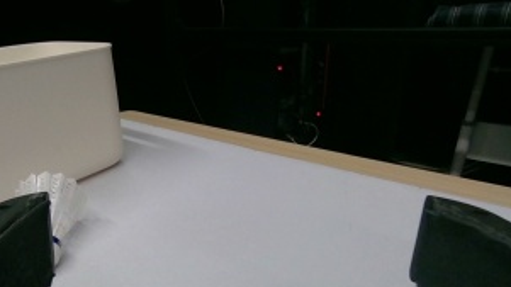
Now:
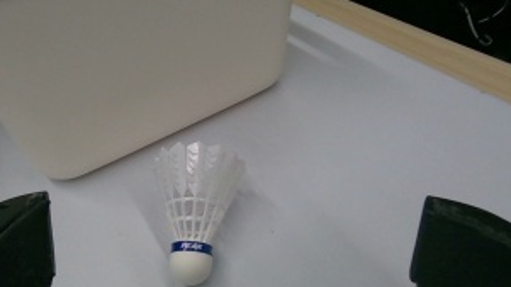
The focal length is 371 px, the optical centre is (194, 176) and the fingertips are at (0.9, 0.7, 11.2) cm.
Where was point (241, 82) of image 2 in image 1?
[89, 157]
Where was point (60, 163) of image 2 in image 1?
out of view
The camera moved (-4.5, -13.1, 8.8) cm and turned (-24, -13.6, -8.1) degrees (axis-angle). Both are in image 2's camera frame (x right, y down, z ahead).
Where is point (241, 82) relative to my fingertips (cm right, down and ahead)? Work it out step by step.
Same point in image 1: (89, 157)
Lens distortion: small
Corrected for the turn = (89, 157) rotated by (24, 13.6, 8.1) degrees = (189, -19)
Parallax in y = -19 - 82 = -101 px
Pixels from centre = -19 - 176 = -195 px
Depth = (focal length · move down - pixels from centre · move ahead) / parallax = (371 · (-13.1) - (-195) · 8.8) / (-101) = (-4860.1 - (-1716)) / (-101) = -3144.1 / (-101) = 31.1 cm
Right of the camera = (x - centre x) · depth / focal length = (241 - 194) · 31.1 / 371 = 3.9 cm
Down from the camera = (y - centre y) · depth / focal length = (82 - 176) · 31.1 / 371 = -7.9 cm
From the fingertips = (right, down, depth) - fingertips = (3.9, -7.9, 31.1) - (0.9, 0.7, 11.2) = (3.0, -8.6, 19.9) cm
Between the fingers? no
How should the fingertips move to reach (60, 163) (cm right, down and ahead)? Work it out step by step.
Same point in image 1: out of view, so can't triangulate
Depth ≈ 27.1 cm
Right of the camera = (x - centre x) · depth / focal length = (60 - 194) · 27.1 / 371 = -9.8 cm
Down from the camera = (y - centre y) · depth / focal length = (163 - 176) · 27.1 / 371 = -0.9 cm
From the fingertips = (right, down, depth) - fingertips = (-9.8, -0.9, 27.1) - (0.9, 0.7, 11.2) = (-10.7, -1.6, 15.9) cm
Between the fingers? no
